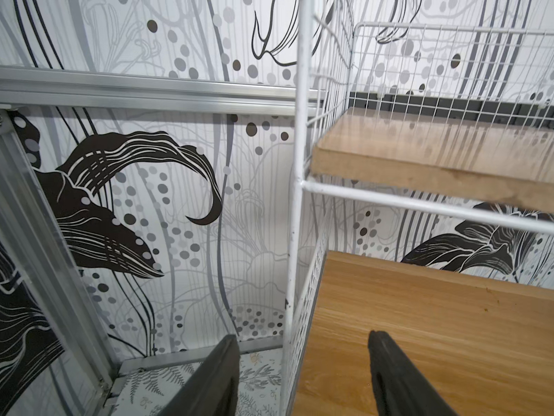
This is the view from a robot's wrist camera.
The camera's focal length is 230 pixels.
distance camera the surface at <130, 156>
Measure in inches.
12.4 inches.
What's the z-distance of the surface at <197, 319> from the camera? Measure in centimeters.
44.4 centimeters.
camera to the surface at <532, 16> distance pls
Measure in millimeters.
289 millimeters.
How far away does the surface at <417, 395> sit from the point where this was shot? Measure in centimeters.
5.8 centimeters.
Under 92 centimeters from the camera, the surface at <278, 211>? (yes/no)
Yes.
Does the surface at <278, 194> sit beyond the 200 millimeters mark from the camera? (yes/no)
Yes.
